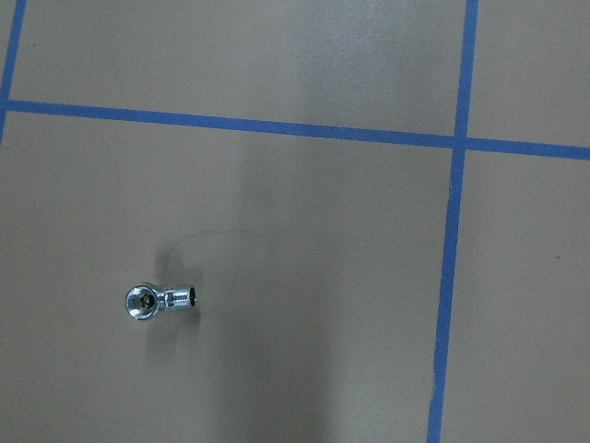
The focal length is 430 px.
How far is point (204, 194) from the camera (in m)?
0.364
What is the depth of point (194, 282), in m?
0.358
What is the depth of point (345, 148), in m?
0.358
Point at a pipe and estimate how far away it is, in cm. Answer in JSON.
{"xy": [159, 299], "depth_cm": 30.9}
